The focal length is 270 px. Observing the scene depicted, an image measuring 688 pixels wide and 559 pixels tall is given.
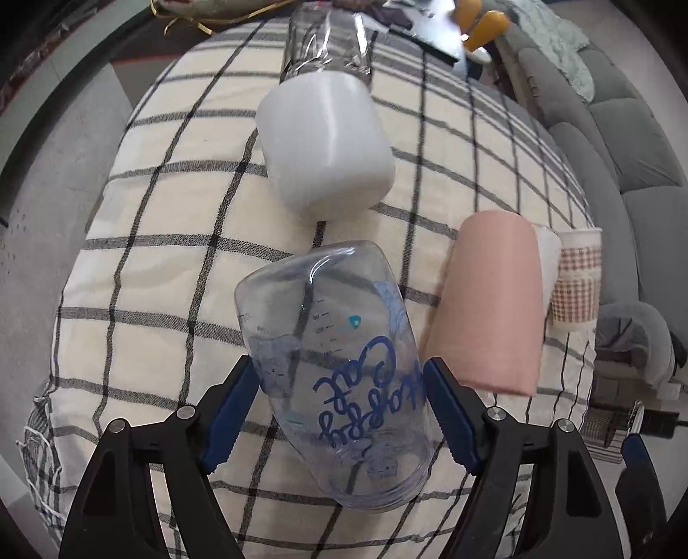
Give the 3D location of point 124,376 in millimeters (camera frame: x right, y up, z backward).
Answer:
(-134, -52, -116)

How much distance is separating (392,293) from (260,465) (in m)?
0.13

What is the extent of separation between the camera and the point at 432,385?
0.10 meters

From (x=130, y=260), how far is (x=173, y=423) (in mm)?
117

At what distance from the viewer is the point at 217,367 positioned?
0.438 feet

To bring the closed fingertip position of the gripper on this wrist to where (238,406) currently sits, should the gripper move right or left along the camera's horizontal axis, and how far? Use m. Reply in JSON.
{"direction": "left", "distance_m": 0.037}

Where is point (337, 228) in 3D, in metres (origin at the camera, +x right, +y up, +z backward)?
(-0.002, 0.039, -0.160)

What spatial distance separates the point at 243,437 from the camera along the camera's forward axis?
13.2cm

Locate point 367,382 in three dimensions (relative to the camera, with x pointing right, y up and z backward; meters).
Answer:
(0.009, -0.031, -0.086)

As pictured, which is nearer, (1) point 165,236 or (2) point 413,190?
(1) point 165,236

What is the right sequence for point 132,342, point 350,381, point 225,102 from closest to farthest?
point 350,381, point 132,342, point 225,102

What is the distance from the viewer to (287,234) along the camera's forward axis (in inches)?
5.95

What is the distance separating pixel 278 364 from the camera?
0.09 metres

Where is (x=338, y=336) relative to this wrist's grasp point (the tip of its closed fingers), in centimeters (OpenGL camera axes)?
(-0.1, 2.1, 4.6)

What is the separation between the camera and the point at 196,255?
5.36 inches

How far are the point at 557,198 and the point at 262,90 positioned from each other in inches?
13.43

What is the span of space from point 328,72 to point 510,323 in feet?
0.49

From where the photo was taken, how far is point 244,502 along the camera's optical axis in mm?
125

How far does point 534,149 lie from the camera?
0.755 ft

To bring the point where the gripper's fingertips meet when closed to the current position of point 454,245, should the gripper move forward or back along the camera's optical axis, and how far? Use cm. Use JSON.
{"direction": "forward", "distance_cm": 3.3}

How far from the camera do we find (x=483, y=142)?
0.20m

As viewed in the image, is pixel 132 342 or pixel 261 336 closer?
pixel 261 336

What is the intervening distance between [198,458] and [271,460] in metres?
0.10

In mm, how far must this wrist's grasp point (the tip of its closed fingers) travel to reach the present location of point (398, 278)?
67

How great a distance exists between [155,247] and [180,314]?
0.145ft

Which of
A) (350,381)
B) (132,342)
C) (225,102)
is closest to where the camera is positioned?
(350,381)

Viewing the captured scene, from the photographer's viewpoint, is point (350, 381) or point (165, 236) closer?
point (350, 381)
